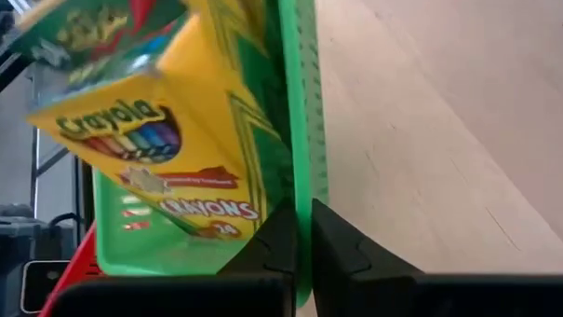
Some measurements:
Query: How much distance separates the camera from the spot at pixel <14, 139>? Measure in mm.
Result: 2331
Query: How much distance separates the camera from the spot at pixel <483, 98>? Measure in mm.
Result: 183
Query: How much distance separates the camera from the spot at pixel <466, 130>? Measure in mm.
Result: 181
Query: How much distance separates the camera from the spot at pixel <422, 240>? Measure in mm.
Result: 174
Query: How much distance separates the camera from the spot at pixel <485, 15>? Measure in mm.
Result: 198
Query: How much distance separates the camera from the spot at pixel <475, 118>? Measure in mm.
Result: 181
